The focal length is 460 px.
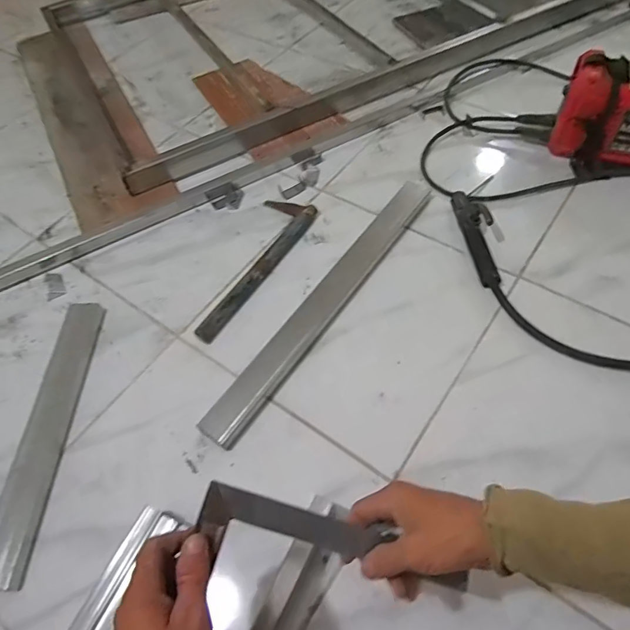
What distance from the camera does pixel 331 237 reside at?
847 millimetres

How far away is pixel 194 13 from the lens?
1.446 metres

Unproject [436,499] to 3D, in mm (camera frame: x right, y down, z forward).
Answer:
(104, 158, 395)

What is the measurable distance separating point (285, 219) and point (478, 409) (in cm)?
48.5

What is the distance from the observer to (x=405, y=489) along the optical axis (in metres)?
0.414

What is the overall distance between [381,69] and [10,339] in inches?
38.50

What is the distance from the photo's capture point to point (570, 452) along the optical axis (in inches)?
24.09

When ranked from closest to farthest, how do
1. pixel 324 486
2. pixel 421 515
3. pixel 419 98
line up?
pixel 421 515 → pixel 324 486 → pixel 419 98

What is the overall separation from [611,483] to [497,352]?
0.216 metres

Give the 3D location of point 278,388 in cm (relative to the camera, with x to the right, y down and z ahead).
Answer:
(-5.4, 10.9, 68.4)

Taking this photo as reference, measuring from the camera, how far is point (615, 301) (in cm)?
72.5

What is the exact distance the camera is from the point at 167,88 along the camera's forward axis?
3.935ft

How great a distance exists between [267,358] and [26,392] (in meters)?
0.379

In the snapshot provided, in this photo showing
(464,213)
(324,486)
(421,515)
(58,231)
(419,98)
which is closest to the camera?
(421,515)

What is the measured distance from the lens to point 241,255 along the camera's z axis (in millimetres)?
851

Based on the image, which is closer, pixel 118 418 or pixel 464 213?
pixel 118 418

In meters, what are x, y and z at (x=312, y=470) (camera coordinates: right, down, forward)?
(-0.003, 0.207, 0.614)

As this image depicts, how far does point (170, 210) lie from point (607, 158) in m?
0.853

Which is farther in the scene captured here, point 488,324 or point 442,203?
point 442,203

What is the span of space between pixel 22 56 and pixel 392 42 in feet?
3.587

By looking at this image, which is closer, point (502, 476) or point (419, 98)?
point (502, 476)

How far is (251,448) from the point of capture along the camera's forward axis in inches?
25.23

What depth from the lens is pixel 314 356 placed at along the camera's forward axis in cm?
70.5
